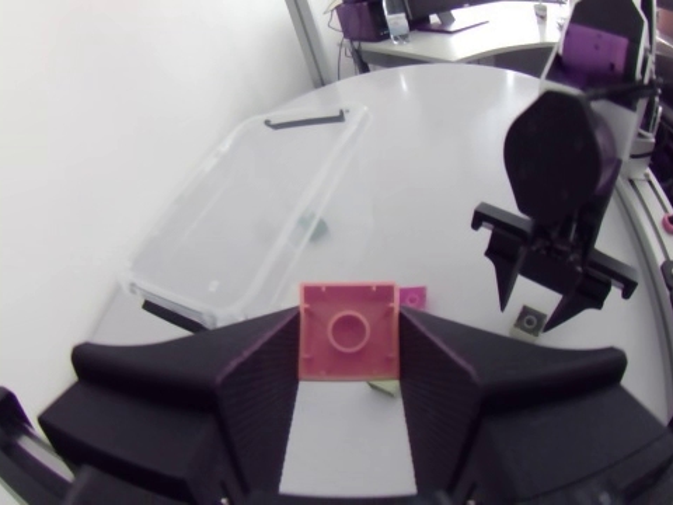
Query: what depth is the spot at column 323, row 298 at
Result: About 9.7 centimeters from the camera.
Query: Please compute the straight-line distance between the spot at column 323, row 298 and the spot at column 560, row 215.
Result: 13.0 centimeters
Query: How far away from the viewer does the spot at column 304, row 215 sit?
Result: It's roughly 23.7 centimeters from the lens.
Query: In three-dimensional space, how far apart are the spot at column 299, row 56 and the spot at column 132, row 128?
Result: Best guess: 89.0 centimeters.
